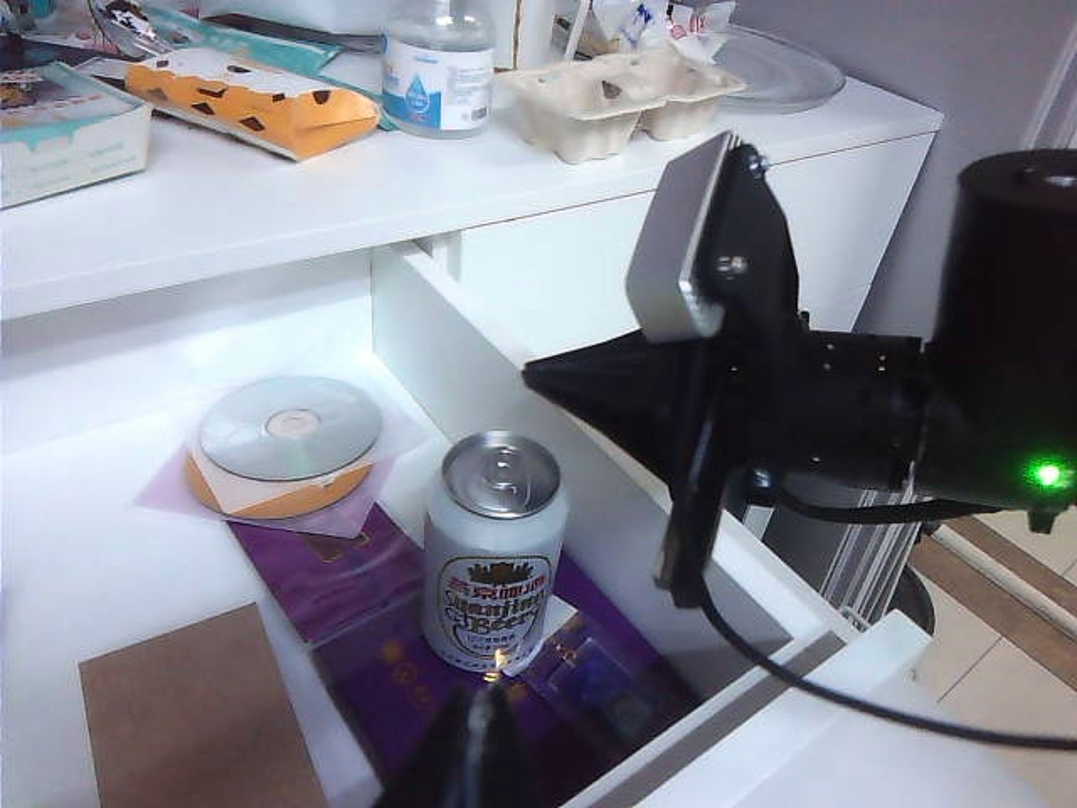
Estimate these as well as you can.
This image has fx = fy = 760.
- Quick one: depth of the purple sheet near 328,581, in mm? Not visible? Then just say 'skip'.
- 435 mm.
- Find an egg carton. Give the pixel, then the depth in mm. Not visible? Then just say 'skip'.
- 616,95, 615 mm
- At which pixel can you see an orange packet, and how far away, in mm? Not visible? Then just say 'skip'.
- 253,101, 506 mm
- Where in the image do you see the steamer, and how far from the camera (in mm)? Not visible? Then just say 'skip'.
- skip
- Locate the silver disc with one point. Not visible? Then just say 'skip'.
- 291,426
